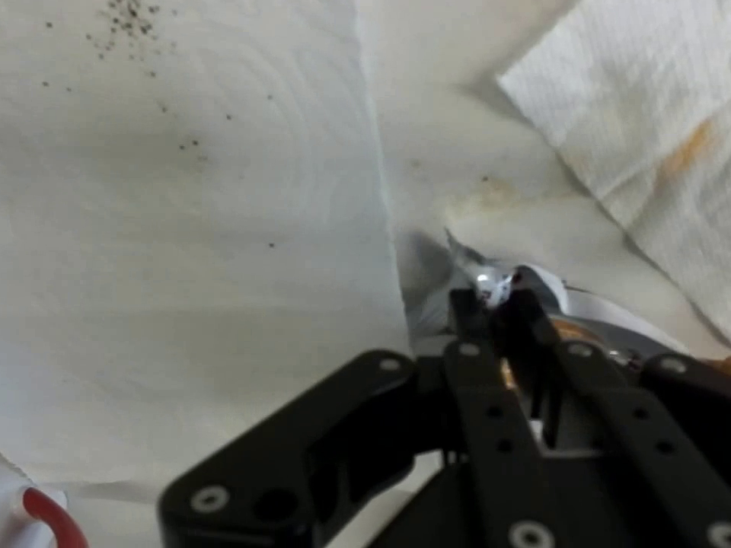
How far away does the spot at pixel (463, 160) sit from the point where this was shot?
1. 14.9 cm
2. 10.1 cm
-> 1.
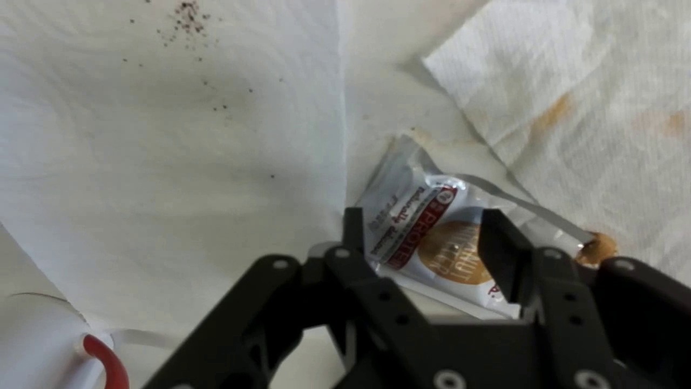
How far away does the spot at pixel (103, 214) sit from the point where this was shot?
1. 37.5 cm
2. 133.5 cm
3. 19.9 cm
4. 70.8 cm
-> 3.
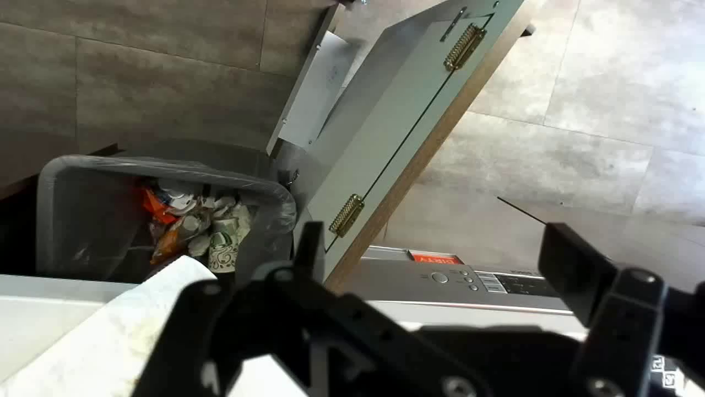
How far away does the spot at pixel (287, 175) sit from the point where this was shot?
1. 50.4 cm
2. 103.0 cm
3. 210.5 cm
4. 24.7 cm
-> 2.
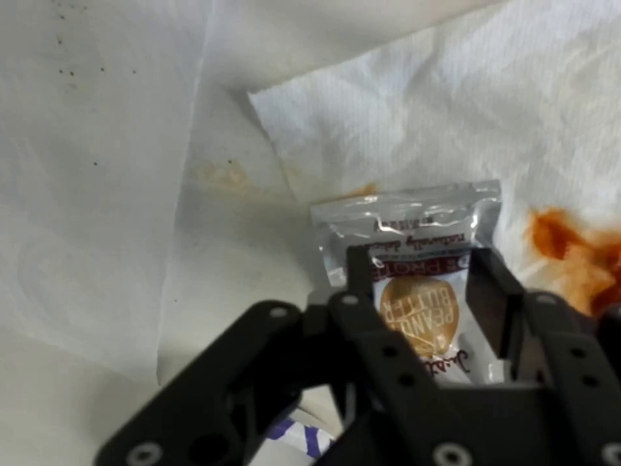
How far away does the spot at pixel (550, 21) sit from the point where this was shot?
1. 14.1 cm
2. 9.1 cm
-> 1.
